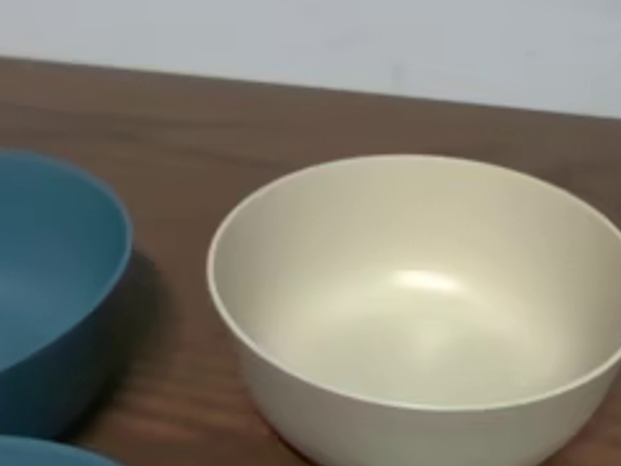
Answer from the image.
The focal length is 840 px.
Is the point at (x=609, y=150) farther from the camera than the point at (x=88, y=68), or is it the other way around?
The point at (x=88, y=68)
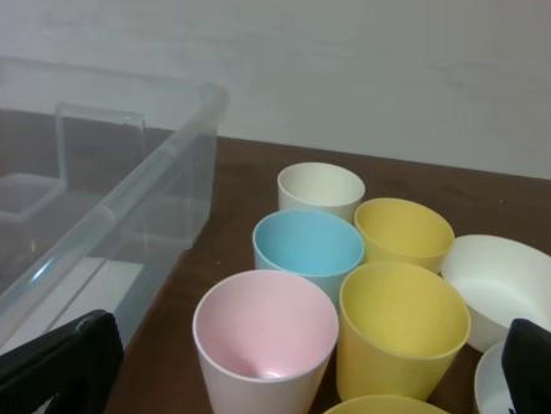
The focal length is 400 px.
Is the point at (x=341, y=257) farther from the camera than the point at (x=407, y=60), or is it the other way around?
The point at (x=407, y=60)
